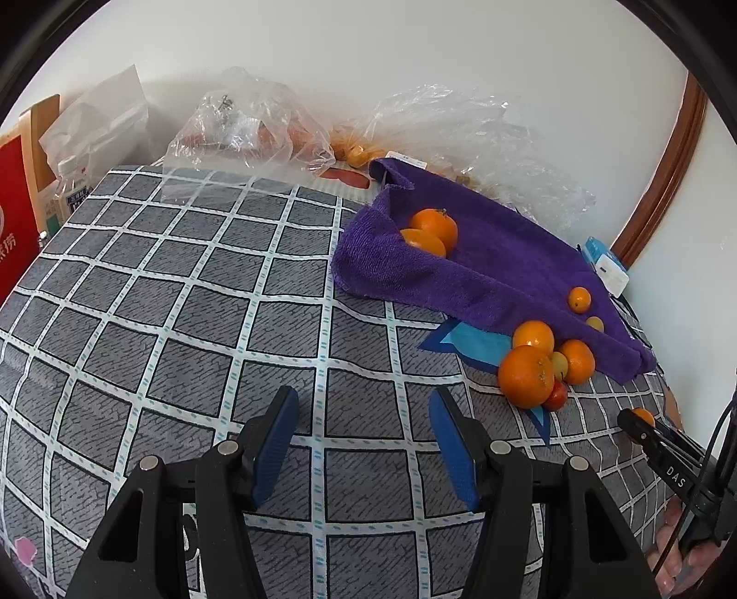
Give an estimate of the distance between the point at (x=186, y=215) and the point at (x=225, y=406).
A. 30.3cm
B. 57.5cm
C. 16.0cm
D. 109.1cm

C

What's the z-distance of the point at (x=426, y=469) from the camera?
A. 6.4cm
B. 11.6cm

B

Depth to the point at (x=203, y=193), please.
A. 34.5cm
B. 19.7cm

B

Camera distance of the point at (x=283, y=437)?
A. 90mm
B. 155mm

A

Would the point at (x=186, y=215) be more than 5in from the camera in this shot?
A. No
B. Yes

B

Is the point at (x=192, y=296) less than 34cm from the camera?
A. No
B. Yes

B

